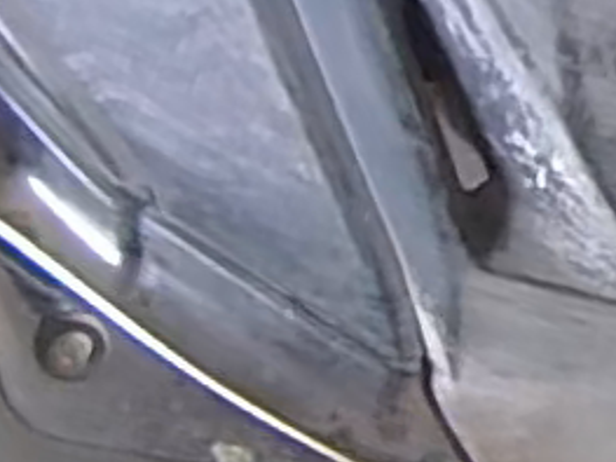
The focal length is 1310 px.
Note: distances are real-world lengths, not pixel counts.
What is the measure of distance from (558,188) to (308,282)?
0.283 ft

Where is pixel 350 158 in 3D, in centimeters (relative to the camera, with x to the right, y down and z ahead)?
(1.0, -1.7, 31.0)

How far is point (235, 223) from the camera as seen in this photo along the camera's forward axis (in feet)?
1.176

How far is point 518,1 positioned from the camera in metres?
0.255

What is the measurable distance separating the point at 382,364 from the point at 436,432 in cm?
2.7

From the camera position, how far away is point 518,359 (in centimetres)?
36.4

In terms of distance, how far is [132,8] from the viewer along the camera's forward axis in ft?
1.022

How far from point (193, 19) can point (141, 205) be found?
87 mm

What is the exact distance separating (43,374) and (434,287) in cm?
12.1

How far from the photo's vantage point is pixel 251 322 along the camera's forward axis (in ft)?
1.253

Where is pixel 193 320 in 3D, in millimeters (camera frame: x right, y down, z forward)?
(-34, 26, 387)

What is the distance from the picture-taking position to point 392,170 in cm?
30.3

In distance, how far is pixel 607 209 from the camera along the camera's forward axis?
0.298 metres

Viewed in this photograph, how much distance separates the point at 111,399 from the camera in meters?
0.378

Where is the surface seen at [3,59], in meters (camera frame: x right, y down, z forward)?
(-0.085, -0.048, 0.370)

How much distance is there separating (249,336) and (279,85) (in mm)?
104

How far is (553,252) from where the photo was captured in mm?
325
